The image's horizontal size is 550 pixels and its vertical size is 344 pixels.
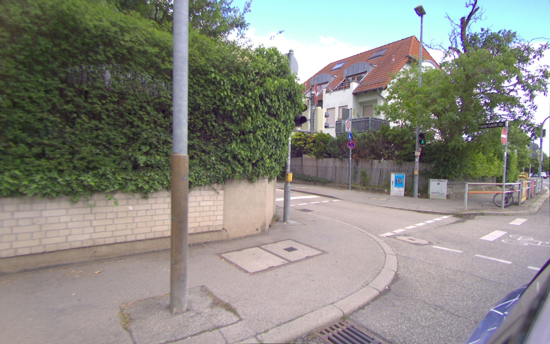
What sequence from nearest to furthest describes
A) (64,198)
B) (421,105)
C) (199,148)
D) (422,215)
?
1. (64,198)
2. (199,148)
3. (422,215)
4. (421,105)

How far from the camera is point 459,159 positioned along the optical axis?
12786mm

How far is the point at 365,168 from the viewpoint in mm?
15027

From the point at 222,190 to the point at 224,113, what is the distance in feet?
4.13

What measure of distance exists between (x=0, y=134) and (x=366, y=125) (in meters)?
16.5

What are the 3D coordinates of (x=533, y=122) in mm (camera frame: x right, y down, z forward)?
(10328, -1753, 11198)

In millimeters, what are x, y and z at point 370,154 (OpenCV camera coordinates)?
(5677, -810, 16278)

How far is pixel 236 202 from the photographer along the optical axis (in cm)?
511

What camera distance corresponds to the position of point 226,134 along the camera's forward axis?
4825 mm

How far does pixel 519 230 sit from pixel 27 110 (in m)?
10.1

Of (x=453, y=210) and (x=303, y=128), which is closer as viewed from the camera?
(x=303, y=128)

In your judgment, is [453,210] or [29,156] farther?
[453,210]

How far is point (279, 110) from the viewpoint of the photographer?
17.2ft

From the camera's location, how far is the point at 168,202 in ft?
14.2

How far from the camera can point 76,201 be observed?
3588 millimetres

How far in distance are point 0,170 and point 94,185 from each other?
2.99 feet

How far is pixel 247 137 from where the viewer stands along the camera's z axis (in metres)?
4.95

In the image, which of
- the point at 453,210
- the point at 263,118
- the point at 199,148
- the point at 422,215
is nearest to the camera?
the point at 199,148

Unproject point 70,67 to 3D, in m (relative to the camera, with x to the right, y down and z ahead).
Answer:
(-2.31, -1.12, 3.27)

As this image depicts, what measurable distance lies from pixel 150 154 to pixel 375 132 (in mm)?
13354

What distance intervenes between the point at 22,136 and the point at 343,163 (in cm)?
1456

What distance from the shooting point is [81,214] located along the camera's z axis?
3.63 m
